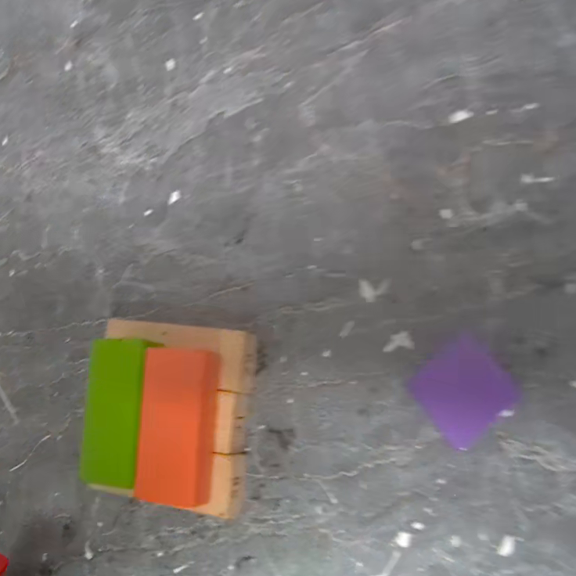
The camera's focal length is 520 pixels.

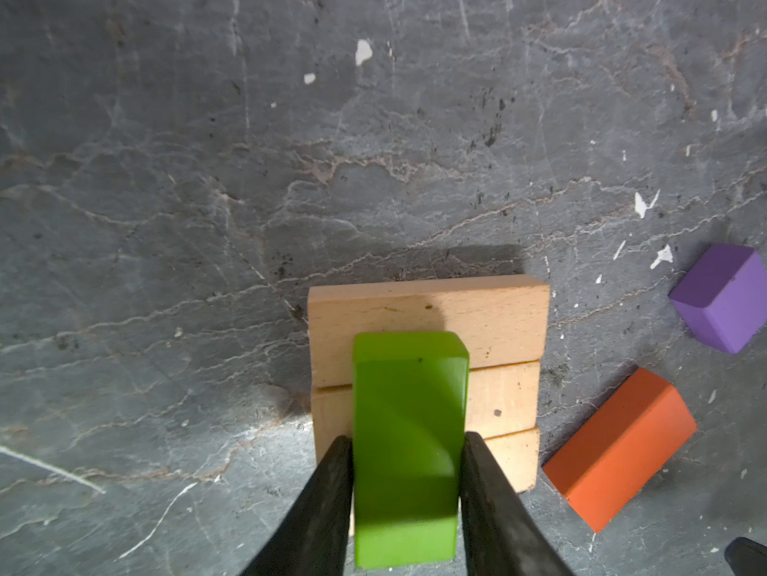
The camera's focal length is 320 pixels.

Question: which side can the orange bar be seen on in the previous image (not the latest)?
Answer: left

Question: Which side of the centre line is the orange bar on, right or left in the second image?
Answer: right

